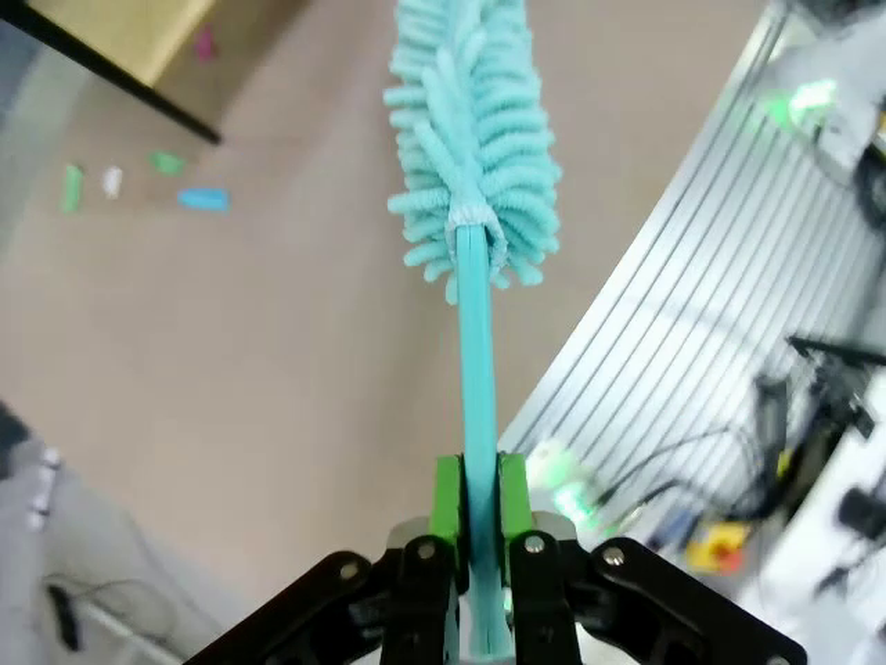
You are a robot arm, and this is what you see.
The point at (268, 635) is 39.9 centimeters above the floor.
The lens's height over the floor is 47.2 centimeters.
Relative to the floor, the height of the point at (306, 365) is 0.0 centimeters.
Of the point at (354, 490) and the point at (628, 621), the point at (354, 490) is lower.
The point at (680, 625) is 40.7 centimeters above the floor.
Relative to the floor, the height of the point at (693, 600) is 40.3 centimeters.
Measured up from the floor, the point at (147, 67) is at 16.2 centimeters.
